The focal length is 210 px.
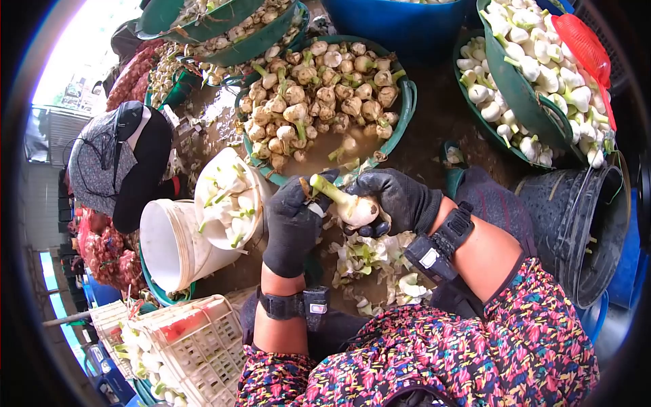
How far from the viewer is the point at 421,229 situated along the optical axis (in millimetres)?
248

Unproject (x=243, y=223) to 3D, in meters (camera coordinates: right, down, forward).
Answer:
(-0.253, 0.057, 0.528)

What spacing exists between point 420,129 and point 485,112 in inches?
10.21

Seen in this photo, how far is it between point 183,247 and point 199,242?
0.251ft

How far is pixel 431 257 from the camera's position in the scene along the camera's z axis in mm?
218

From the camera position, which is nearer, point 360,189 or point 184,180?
point 360,189

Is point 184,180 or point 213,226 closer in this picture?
point 213,226

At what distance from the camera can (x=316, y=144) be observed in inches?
23.52

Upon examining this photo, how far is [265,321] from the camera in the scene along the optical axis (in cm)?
24.8

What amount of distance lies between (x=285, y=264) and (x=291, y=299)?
0.05 m

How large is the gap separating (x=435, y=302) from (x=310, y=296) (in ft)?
0.89

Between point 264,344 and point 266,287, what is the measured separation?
91 mm

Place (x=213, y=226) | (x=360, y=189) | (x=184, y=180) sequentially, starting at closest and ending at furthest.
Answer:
(x=360, y=189) → (x=213, y=226) → (x=184, y=180)

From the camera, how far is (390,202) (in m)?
0.25

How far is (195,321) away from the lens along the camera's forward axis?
350 millimetres

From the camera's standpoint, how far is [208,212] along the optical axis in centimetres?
56.6

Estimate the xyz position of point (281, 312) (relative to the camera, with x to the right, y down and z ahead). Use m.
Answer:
(-0.072, 0.144, 0.241)

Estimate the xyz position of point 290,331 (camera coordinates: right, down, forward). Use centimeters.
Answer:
(-6.5, 18.2, 24.8)

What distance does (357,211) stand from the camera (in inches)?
10.10

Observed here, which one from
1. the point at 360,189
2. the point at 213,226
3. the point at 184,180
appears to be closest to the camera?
the point at 360,189

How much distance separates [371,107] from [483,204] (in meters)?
0.40

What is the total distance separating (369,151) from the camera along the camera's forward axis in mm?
566
